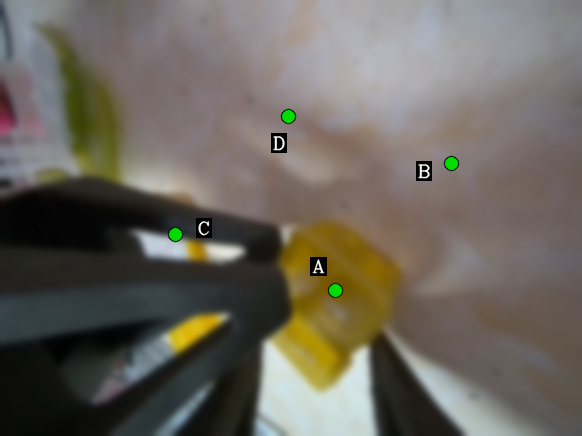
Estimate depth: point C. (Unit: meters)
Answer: 0.093
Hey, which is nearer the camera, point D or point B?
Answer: point B
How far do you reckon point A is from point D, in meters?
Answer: 0.069
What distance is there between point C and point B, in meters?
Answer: 0.096
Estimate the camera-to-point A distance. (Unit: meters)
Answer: 0.087
